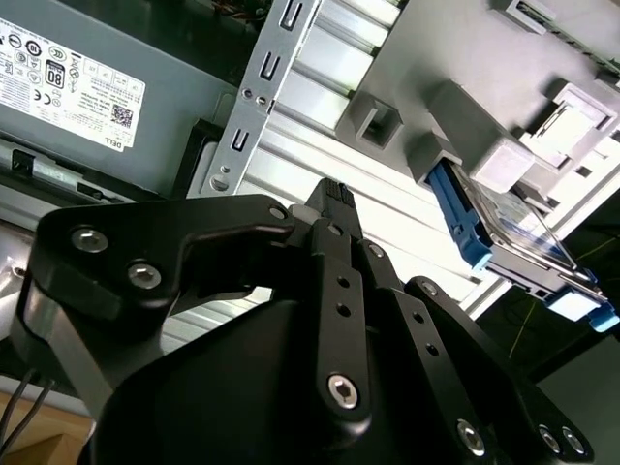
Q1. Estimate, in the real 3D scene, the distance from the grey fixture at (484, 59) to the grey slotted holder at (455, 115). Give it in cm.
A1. ~7.2 cm

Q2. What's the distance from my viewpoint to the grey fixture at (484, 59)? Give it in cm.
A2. Close to 31.3 cm.

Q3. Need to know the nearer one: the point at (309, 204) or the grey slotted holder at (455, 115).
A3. The point at (309, 204) sits closer.

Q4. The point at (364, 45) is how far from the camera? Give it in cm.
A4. Maybe 31.6 cm.

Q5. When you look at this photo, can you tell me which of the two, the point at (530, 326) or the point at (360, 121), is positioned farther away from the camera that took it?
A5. The farther one is the point at (530, 326).

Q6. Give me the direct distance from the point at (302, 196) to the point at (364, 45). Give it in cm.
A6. roughly 15.4 cm

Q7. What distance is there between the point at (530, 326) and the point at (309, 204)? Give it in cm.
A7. It comes to 179.6 cm.

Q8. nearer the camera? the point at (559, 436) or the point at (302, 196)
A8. Going with the point at (559, 436).

